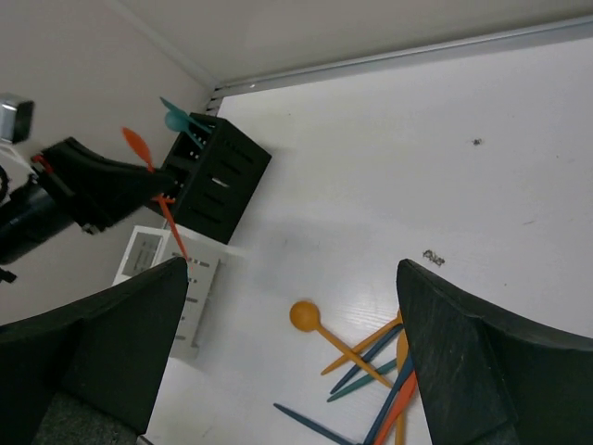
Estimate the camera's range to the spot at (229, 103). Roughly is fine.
Depth: 84 cm.
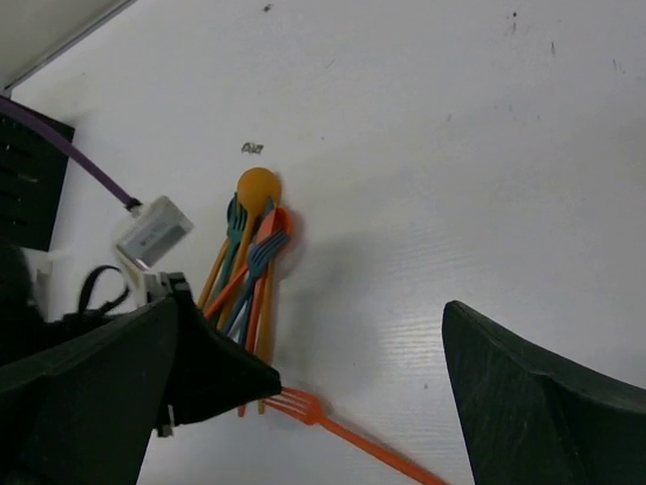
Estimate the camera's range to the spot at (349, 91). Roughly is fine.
Depth: 43 cm.
